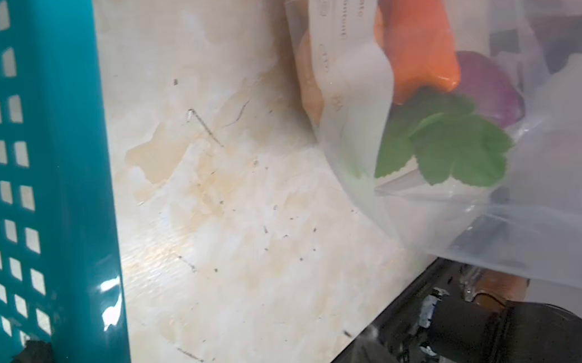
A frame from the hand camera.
Prompt: What is the direct line distance between pixel [60, 325] and pixel [486, 318]? (Unit: centimetres) Tell me briefly.
Response: A straight line from pixel [60, 325] to pixel [486, 318] would be 45.3 centimetres long.

Prompt: What is the direct line distance between pixel [84, 297] and pixel [153, 286]? (Unit: centimetres) Tell me briefly.
Response: A straight line from pixel [84, 297] to pixel [153, 286] would be 14.7 centimetres long.

Prompt: What is the direct line distance between pixel [291, 87] and pixel [151, 102]? (Unit: centimetres) Tell me briefly.
Response: A straight line from pixel [291, 87] to pixel [151, 102] would be 12.1 centimetres long.

